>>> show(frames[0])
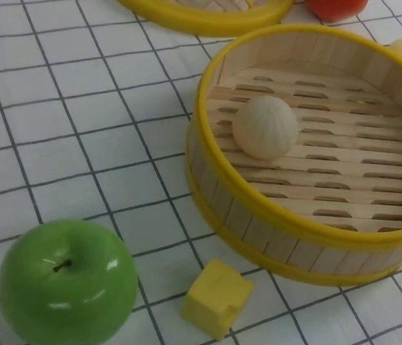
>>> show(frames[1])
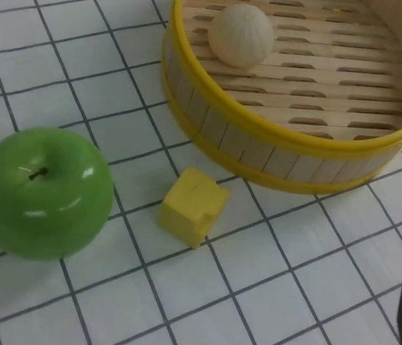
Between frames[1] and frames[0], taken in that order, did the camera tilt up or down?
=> up
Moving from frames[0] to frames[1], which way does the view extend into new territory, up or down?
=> down
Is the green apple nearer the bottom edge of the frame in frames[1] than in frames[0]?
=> no
